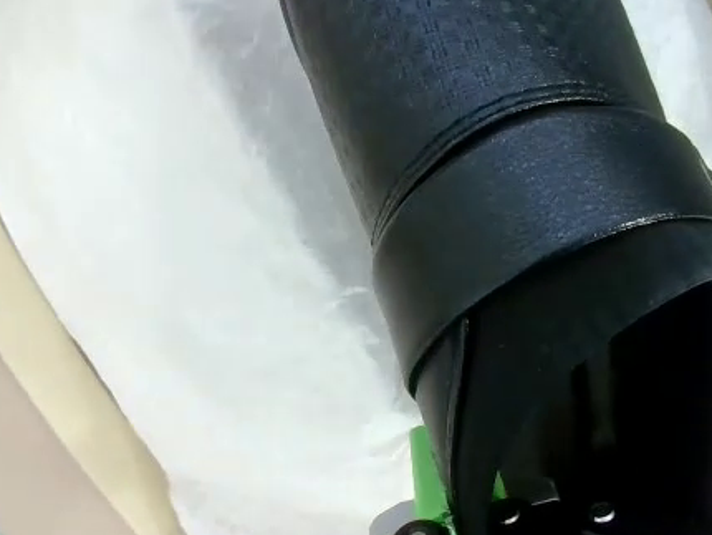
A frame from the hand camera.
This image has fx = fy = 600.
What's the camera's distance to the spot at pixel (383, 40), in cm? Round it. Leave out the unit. 11
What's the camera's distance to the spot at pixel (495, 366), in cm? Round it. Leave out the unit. 9
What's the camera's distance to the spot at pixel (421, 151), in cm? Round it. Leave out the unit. 10
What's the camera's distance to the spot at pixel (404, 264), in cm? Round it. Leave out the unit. 10
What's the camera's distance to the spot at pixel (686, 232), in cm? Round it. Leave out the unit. 9
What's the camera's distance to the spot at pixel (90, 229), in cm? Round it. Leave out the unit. 27
